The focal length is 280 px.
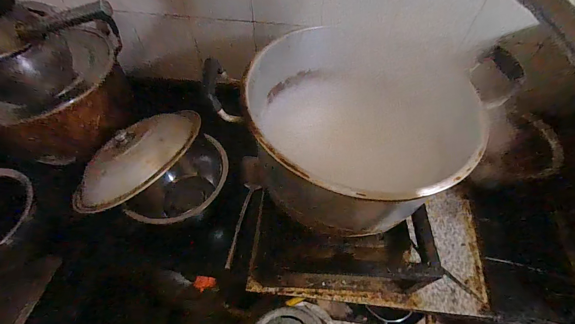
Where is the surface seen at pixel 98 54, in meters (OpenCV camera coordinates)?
(-0.527, -0.300, 0.789)

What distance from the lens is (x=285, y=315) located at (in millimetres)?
678

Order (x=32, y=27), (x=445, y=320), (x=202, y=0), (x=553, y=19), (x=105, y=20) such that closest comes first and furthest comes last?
(x=553, y=19) → (x=32, y=27) → (x=105, y=20) → (x=202, y=0) → (x=445, y=320)

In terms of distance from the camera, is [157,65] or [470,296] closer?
[470,296]

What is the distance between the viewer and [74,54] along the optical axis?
2.392ft

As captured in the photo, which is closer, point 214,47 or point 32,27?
point 32,27

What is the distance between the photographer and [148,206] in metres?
0.71

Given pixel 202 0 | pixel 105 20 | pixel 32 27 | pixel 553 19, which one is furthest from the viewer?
pixel 202 0

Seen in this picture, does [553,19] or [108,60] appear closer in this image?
[553,19]

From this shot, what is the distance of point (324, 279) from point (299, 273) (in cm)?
5.9

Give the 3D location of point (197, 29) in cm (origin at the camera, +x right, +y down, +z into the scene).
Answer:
(-29.2, -42.9, 91.9)

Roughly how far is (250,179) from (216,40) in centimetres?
50.4

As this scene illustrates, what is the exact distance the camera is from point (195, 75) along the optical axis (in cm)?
97.4

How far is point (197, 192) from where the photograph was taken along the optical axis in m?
0.83

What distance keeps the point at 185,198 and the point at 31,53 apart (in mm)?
481

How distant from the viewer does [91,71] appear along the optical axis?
0.78 meters

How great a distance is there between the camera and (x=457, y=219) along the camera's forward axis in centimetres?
77.5

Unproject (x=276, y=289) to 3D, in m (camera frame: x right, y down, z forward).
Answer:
(-0.026, 0.297, 0.663)

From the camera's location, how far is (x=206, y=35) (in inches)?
37.17

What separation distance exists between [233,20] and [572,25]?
936 millimetres

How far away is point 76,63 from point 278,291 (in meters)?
0.77

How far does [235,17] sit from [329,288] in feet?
2.87

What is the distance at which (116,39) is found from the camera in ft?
2.68
